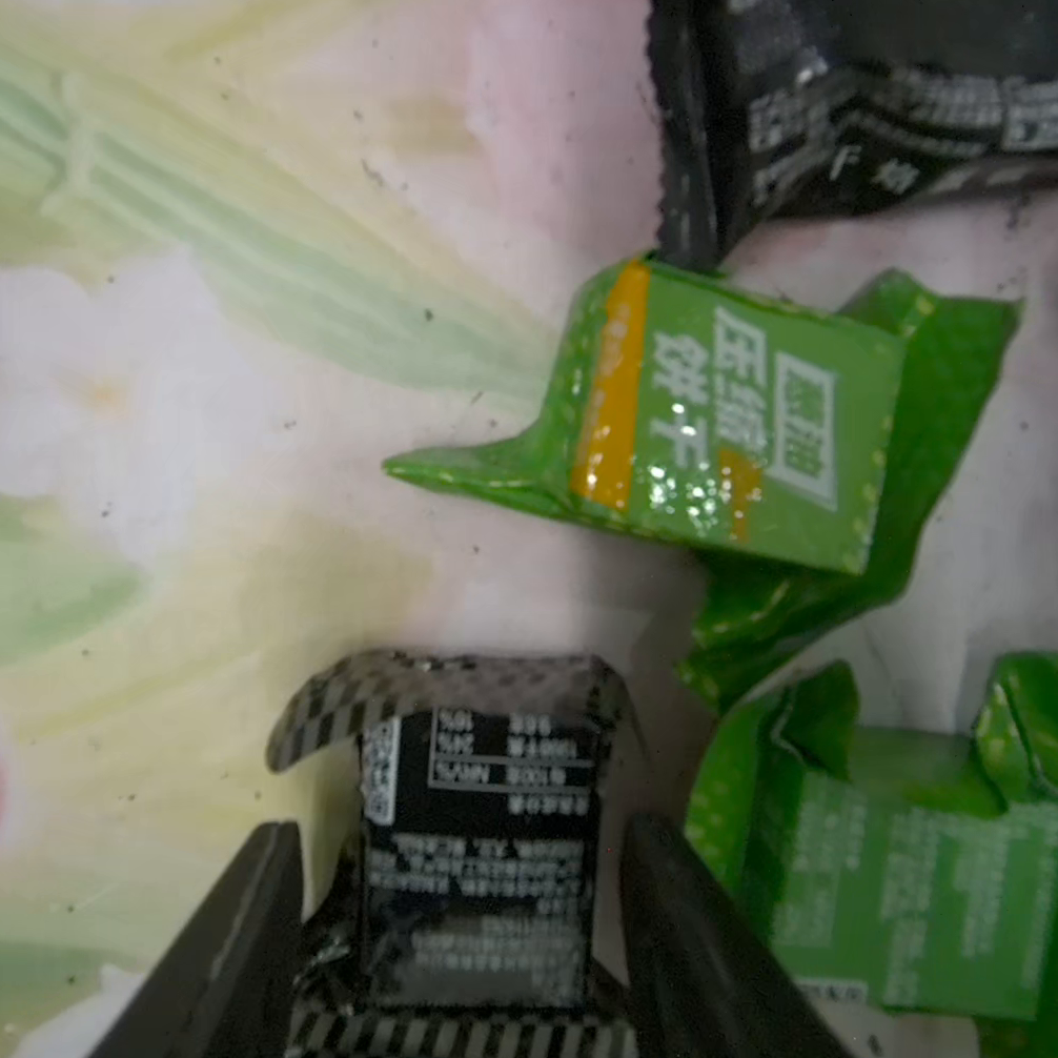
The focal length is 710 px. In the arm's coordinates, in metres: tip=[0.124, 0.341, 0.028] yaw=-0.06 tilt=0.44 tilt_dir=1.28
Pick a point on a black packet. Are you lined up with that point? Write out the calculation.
Black packet: pixel (479, 884)
Where the gripper would land: (459, 860)
Error right in the image ≈ 0.002 m
Error up in the image ≈ -0.002 m
Image right, in the arm's axes = (cos(yaw), sin(yaw)) = (cos(-0.06), sin(-0.06)) = (0.998, -0.060)
Image up, in the arm's axes = (-sin(yaw), cos(yaw)) = (0.060, 0.998)
Move = error right × image right + error up × image up = 0.002 × (0.998, -0.060) + (-0.002) × (0.060, 0.998) = (0.002, -0.002) m
Goal = tip + move = (0.124, 0.341) + (0.002, -0.002) = (0.126, 0.339) m
Distance to move = √(0.002² + (-0.002)²) = 0.003 m
Lined up (within 0.02 m)? 0.003 < 0.02, so yes
